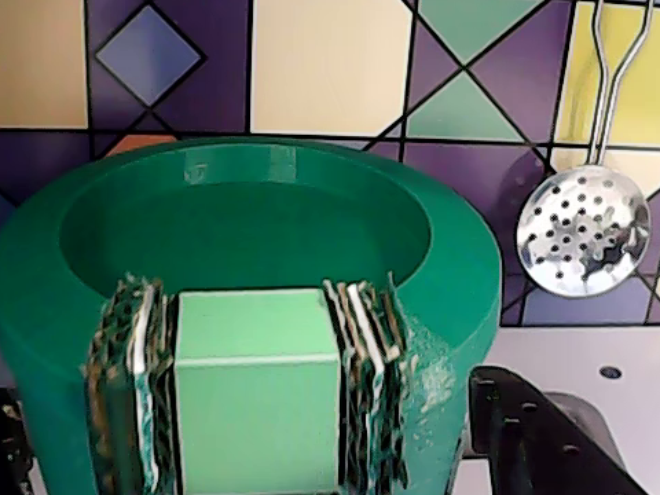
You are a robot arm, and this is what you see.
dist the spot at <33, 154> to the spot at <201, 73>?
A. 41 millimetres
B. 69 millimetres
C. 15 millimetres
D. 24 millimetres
B
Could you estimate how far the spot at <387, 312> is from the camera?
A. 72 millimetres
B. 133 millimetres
B
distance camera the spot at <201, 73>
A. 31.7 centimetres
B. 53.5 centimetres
A
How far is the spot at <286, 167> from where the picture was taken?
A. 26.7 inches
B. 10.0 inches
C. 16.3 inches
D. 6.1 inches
B
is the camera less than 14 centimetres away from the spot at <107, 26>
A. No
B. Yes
A
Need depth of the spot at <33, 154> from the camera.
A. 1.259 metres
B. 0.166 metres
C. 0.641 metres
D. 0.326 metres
D
